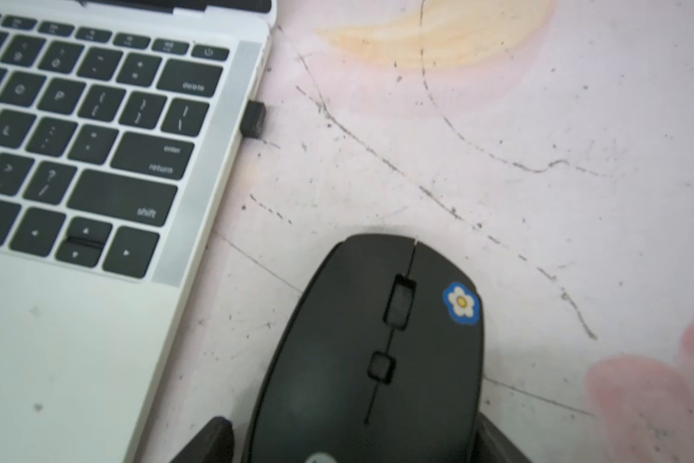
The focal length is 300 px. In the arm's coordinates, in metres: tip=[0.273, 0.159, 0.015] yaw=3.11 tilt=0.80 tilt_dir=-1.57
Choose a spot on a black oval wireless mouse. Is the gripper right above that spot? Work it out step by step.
Black oval wireless mouse: pixel (373, 351)
Going straight down, the gripper lands at: (345, 430)
Gap right in the picture ≈ 0.008 m
Gap up in the picture ≈ 0.022 m
Picture right, in the arm's axes = (cos(yaw), sin(yaw)) = (cos(3.11), sin(3.11)) = (-1.000, 0.032)
Picture up, in the arm's axes = (-sin(yaw), cos(yaw)) = (-0.032, -1.000)
Move = gap right · picture right + gap up · picture up = 0.008 · (-1.000, 0.032) + 0.022 · (-0.032, -1.000) = (-0.009, -0.022) m
Target = tip + move = (0.273, 0.159) + (-0.009, -0.022) = (0.264, 0.137) m
Distance to move = √((-0.009)² + (-0.022)²) = 0.024 m
Lined up (within 0.02 m)? 0.024 ≥ 0.02, so no
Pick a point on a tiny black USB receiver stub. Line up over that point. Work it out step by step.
Tiny black USB receiver stub: pixel (254, 119)
Going straight down, the gripper lands at: (345, 430)
Gap right in the picture ≈ -0.038 m
Gap up in the picture ≈ 0.107 m
Picture right, in the arm's axes = (cos(yaw), sin(yaw)) = (cos(3.11), sin(3.11)) = (-1.000, 0.032)
Picture up, in the arm's axes = (-sin(yaw), cos(yaw)) = (-0.032, -1.000)
Move = gap right · picture right + gap up · picture up = -0.038 · (-1.000, 0.032) + 0.107 · (-0.032, -1.000) = (0.035, -0.108) m
Target = tip + move = (0.273, 0.159) + (0.035, -0.108) = (0.308, 0.051) m
Distance to move = √(0.035² + (-0.108)²) = 0.114 m
Lined up before the move (within 0.02 m)? 0.114 ≥ 0.02, so no
